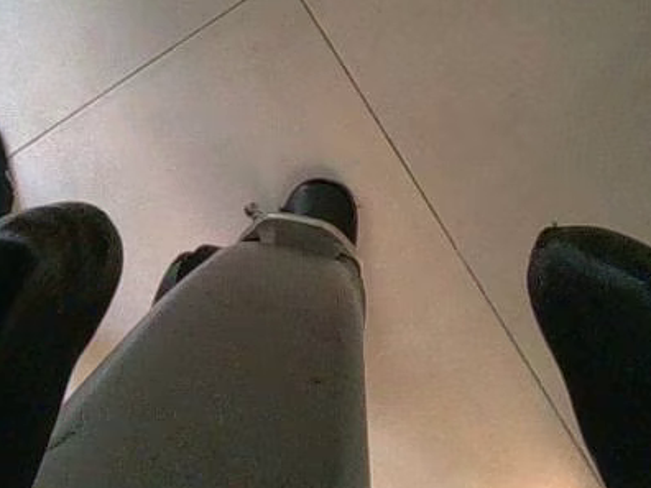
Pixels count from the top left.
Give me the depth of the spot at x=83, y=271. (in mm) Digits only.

90

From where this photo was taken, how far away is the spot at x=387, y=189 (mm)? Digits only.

597

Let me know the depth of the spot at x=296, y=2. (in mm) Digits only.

561

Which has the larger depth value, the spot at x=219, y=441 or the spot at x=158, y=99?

spot at x=158, y=99

